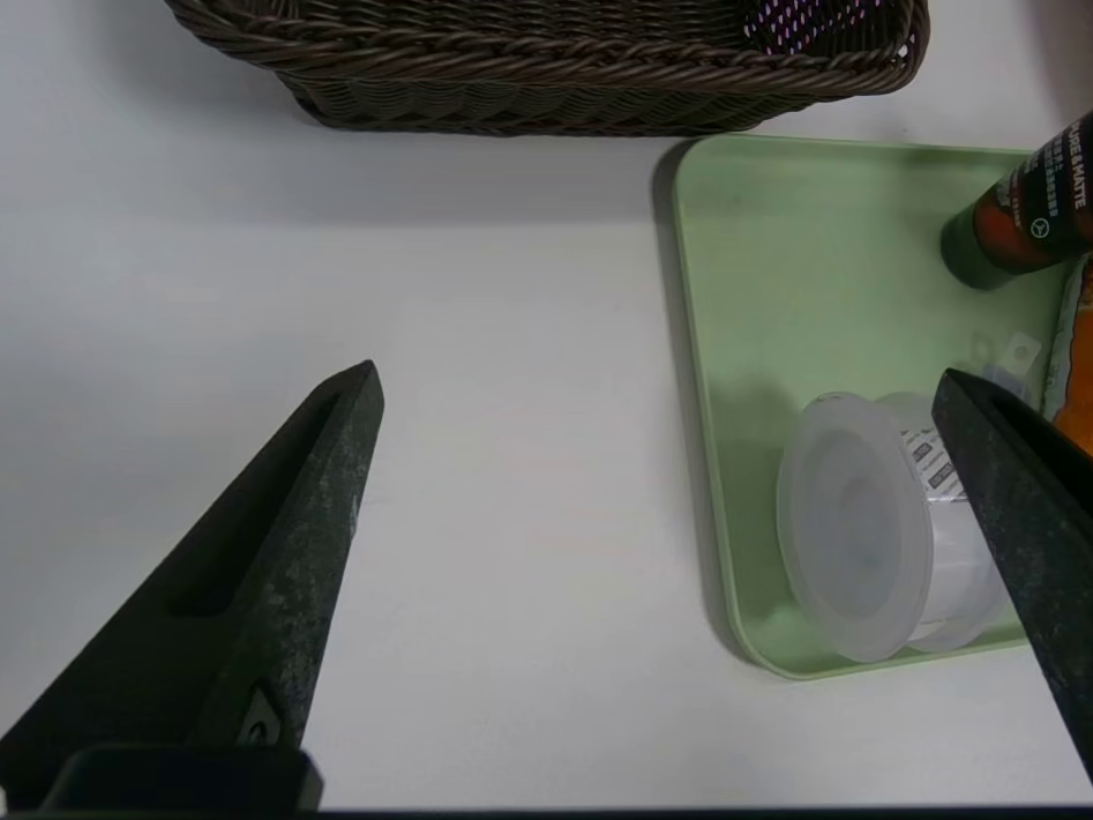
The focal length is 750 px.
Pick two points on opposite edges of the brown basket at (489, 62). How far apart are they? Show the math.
Physical span ≈ 25.9 cm
Edge pixels: (254, 63), (919, 63)
Apparent span = 919 - 254 = 665 px
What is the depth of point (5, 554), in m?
0.276
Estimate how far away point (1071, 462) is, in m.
0.098
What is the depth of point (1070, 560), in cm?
8.8
